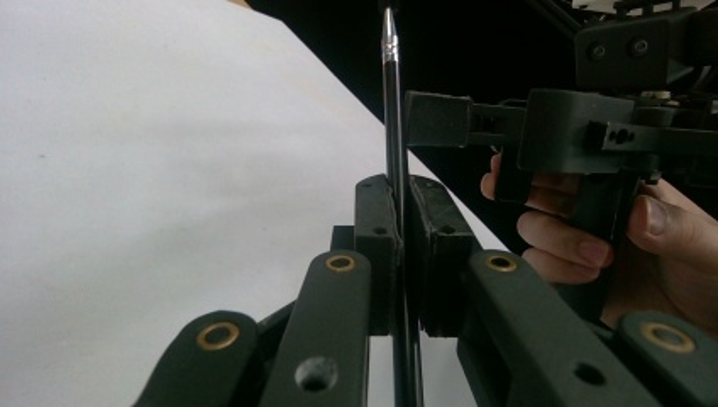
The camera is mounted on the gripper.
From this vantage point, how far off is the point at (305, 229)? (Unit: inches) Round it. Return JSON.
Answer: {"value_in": 10}
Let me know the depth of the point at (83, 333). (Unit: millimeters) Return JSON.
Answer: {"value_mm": 123}
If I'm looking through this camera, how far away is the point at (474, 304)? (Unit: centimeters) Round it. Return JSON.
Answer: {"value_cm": 7}
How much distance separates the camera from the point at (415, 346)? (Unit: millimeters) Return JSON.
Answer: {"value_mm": 84}
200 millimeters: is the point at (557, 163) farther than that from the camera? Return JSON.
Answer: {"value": false}
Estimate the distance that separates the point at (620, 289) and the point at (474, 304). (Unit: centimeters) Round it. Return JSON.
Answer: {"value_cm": 18}
